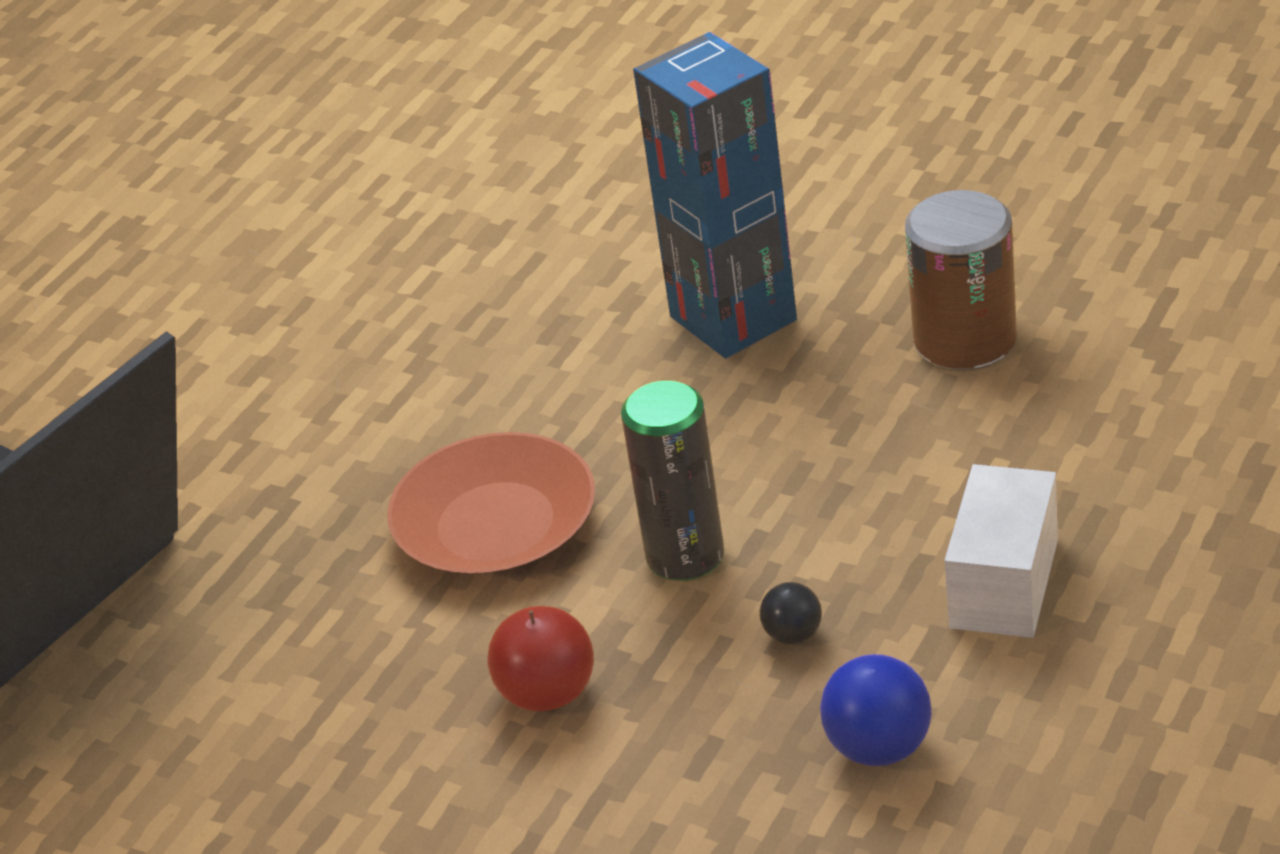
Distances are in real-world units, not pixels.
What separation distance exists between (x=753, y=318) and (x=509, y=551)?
0.271m

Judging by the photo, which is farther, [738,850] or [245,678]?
[245,678]

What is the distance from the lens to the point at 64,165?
7.203ft

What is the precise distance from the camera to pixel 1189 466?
172.8cm

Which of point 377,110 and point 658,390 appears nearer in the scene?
point 658,390

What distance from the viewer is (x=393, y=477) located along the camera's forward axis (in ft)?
5.983

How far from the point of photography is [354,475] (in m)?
1.831

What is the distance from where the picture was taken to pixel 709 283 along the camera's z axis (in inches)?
72.51

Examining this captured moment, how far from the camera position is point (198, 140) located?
219.9 cm

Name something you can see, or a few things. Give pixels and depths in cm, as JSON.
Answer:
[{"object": "can", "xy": [673, 480], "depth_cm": 164.3}, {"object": "ball", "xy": [790, 613], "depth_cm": 162.0}]

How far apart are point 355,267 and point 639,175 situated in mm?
241

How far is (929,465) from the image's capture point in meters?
1.762

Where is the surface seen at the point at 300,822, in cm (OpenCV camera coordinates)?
(-20.8, 24.3, 158.2)

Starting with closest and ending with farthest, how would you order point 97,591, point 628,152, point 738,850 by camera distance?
1. point 738,850
2. point 97,591
3. point 628,152

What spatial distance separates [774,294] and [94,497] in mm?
516

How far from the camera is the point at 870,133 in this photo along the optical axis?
6.821ft

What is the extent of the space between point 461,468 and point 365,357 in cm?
17.6

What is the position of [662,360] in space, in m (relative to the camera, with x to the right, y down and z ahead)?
(0.016, -0.049, 1.887)
